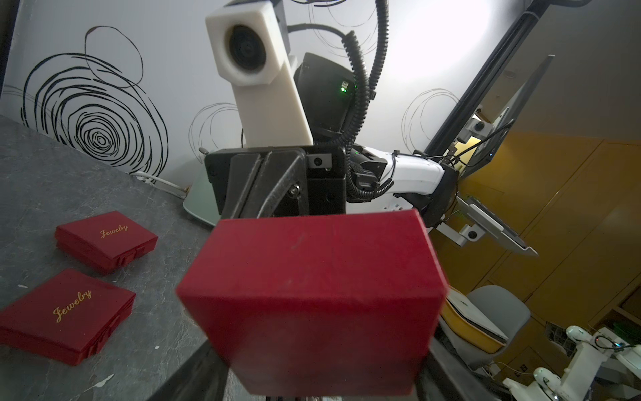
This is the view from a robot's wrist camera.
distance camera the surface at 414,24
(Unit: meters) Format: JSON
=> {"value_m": 0.58}
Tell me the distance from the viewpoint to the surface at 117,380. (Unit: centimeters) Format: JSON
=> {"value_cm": 24}
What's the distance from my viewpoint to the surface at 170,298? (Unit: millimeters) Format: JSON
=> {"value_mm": 355}
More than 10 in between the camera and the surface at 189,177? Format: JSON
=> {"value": true}
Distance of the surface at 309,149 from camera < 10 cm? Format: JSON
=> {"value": false}
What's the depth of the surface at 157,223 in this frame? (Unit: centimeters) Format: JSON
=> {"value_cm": 47}
